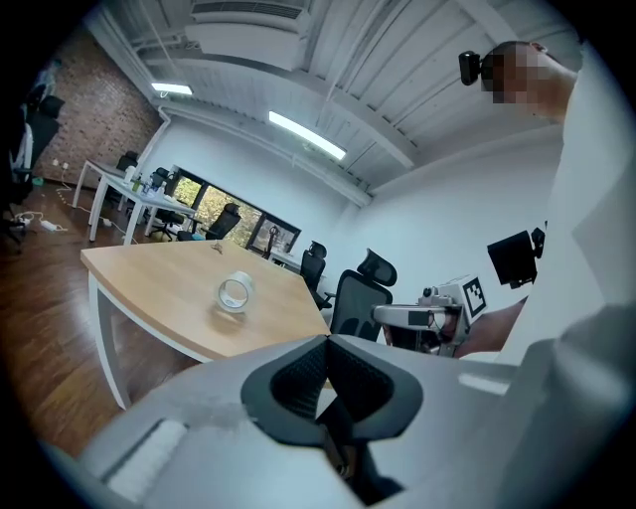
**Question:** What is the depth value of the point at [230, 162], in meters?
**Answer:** 2.55

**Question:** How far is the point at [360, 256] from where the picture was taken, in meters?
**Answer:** 2.16

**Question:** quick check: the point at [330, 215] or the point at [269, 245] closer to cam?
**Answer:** point at [269, 245]

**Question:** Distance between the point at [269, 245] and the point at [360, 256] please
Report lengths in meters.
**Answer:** 1.41

